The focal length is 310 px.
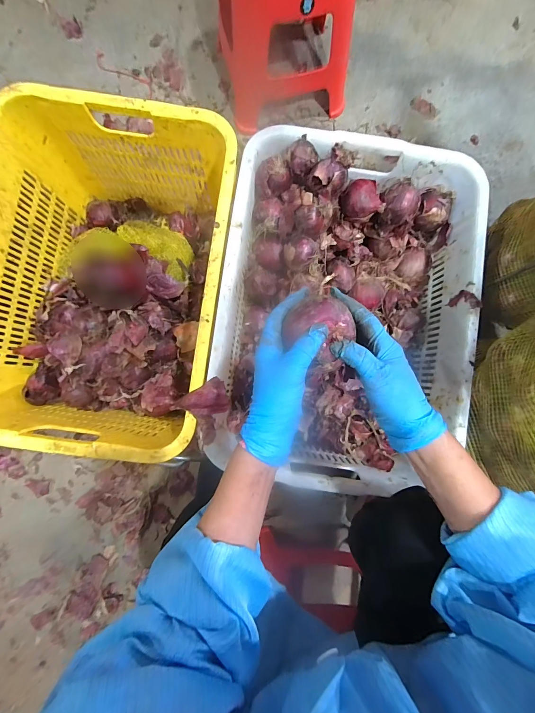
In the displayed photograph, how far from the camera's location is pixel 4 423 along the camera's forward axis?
0.514m

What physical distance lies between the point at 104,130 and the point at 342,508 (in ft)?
3.208

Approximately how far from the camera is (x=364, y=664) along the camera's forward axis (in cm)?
23.8

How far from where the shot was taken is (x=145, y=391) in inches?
26.24

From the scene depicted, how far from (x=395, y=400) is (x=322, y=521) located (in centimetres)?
62.2

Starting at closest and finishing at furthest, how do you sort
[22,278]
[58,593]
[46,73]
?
[22,278] < [58,593] < [46,73]

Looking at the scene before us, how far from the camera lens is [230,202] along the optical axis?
0.533 metres

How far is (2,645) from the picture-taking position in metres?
0.741

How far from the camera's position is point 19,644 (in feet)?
2.441

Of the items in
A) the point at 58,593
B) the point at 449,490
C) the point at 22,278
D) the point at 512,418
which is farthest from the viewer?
the point at 58,593

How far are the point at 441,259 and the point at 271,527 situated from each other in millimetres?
755

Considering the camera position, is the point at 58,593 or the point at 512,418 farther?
the point at 58,593

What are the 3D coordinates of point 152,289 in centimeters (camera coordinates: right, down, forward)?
(-25.3, -14.7, 67.7)

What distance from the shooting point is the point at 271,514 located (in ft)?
2.686

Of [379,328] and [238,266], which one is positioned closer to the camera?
[379,328]

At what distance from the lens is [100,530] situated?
2.503ft

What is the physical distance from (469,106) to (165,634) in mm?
1314

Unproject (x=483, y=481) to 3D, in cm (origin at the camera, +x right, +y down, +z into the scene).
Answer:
(20.7, 12.0, 29.5)

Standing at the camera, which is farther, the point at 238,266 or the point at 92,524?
the point at 92,524

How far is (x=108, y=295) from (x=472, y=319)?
708 millimetres

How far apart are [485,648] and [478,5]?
1488mm

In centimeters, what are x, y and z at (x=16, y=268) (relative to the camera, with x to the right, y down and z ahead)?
(-49.6, -17.5, 60.8)

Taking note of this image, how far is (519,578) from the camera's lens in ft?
0.892
